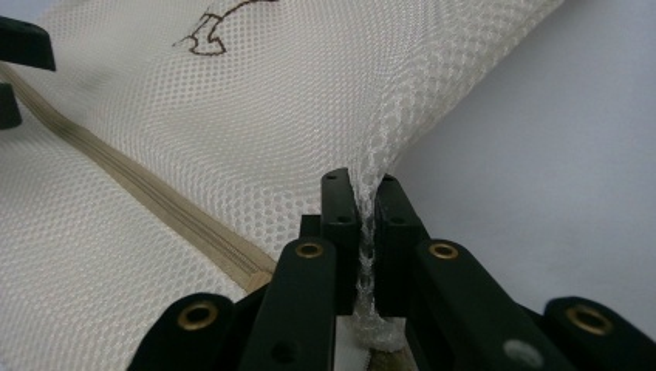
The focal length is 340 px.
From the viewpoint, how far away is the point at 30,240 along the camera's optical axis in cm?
16.9

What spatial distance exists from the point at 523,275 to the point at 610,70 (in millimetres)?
112

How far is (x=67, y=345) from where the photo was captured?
0.390ft

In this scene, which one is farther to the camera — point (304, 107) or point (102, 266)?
point (304, 107)

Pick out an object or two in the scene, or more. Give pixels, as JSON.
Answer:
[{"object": "pinched mesh", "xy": [365, 232]}]

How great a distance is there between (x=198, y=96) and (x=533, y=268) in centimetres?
18.7

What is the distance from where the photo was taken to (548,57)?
0.166 meters

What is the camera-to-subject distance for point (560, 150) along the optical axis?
0.139m

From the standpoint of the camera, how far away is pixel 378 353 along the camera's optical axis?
90mm

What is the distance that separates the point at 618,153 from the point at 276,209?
138 millimetres

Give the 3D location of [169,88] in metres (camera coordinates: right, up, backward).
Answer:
(-0.095, 0.059, -0.203)

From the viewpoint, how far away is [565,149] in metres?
0.139

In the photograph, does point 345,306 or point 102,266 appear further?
point 102,266

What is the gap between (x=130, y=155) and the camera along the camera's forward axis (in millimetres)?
185

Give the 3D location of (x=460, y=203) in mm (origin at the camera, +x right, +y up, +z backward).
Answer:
(54, -7, -136)

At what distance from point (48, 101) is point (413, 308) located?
277mm

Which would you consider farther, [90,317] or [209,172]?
[209,172]

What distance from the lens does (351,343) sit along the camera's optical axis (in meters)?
0.091
